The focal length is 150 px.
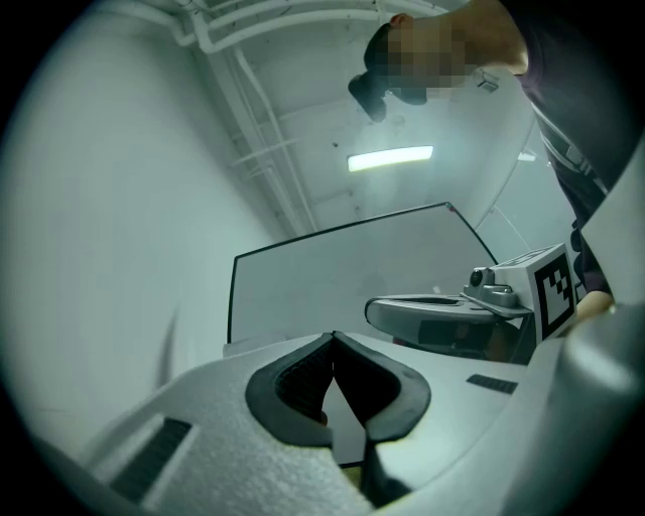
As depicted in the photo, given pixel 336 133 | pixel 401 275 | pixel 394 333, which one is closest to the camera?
pixel 394 333

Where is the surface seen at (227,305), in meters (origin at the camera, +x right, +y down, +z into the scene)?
(-0.720, 0.353, 0.978)

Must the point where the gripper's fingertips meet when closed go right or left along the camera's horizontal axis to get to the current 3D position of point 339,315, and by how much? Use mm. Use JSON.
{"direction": "right", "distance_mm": 39}

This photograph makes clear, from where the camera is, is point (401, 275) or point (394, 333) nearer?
point (394, 333)

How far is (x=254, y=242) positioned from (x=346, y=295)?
1521 millimetres

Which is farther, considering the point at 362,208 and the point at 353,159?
the point at 362,208

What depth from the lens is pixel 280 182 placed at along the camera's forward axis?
198.9 centimetres

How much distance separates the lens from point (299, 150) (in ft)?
6.646

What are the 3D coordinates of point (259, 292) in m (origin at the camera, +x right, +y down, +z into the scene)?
(-0.279, 0.148, 0.607)

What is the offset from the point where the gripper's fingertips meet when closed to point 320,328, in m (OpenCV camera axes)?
(-0.024, 0.186, 0.381)

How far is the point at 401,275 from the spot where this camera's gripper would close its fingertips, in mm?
521

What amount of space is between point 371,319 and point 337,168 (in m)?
2.766

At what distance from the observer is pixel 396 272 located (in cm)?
55.7

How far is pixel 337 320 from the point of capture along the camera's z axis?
1.627 ft

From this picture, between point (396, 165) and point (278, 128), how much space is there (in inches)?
84.46

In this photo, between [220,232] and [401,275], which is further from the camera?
[220,232]

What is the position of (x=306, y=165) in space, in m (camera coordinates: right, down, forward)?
(-0.304, -1.501, 2.250)

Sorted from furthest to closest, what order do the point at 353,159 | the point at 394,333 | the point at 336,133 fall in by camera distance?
1. the point at 336,133
2. the point at 353,159
3. the point at 394,333

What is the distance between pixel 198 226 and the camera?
34.37 inches

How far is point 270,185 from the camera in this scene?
6.915 ft

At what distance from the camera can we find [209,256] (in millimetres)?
932

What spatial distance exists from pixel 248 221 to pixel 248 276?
1.291 meters

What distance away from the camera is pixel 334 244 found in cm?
68.0

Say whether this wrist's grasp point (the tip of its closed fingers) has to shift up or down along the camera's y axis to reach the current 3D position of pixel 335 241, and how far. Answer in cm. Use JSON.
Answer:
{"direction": "up", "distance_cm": 12.9}

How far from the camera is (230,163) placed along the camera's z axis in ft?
4.592

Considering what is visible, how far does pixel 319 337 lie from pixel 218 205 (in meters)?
1.508

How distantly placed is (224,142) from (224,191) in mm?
755
